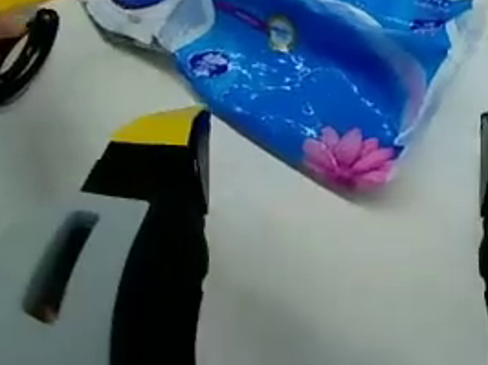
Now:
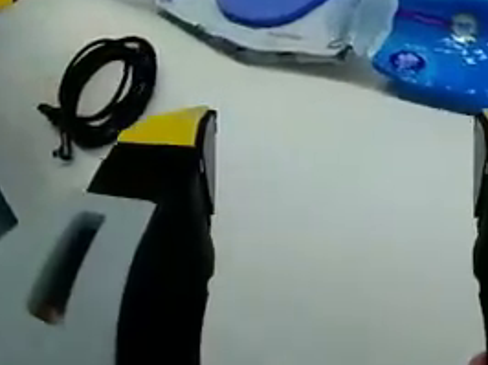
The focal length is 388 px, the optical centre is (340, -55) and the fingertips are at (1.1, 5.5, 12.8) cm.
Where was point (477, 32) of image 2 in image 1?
[294, 42]
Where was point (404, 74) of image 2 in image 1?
[200, 78]
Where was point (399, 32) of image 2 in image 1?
[220, 28]
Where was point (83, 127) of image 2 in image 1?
out of view
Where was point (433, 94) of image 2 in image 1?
[224, 108]
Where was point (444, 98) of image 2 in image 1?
[233, 117]
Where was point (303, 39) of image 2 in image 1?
[140, 24]
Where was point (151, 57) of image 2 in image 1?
[53, 30]
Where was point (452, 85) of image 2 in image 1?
[243, 105]
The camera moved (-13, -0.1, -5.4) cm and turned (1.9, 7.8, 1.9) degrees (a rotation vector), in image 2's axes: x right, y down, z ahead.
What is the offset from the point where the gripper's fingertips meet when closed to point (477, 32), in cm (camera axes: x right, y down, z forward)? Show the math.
Same point in image 1: (294, 42)
Lens distortion: large, but it mostly cancels out here
Corrected for the turn = (294, 42) rotated by (-1.9, -7.8, -1.9) degrees = (242, 61)
Shift in x = 242 - 477 = -235 px
Pixels from centre = 242 - 340 = -98 px
Depth = (focal length · move right - pixels from centre · move ahead) / shift = (388 · (-13) - (-98) · (-5.4)) / (-235) = (-5044 - 529.2) / (-235) = -5573.2 / (-235) = 23.7 cm
Right of the camera ≈ 8.9 cm
Down from the camera ≈ 5.6 cm
From the fingertips = (right, down, depth) - fingertips = (8.9, 5.6, 23.7) - (1.1, 5.5, 12.8) = (7.8, 0.1, 10.9) cm
Would closing now pinch that exact spot? no
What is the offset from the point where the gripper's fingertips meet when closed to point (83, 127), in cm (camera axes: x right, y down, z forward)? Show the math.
Same point in image 1: out of view, so can't triangulate
Depth by eye ≈ 22.5 cm
Right of the camera ≈ -19.9 cm
Down from the camera ≈ 14.0 cm
From the fingertips = (right, down, depth) - fingertips = (-19.9, 14.0, 22.5) - (1.1, 5.5, 12.8) = (-21.0, 8.5, 9.7) cm
Would closing now pinch that exact spot? no
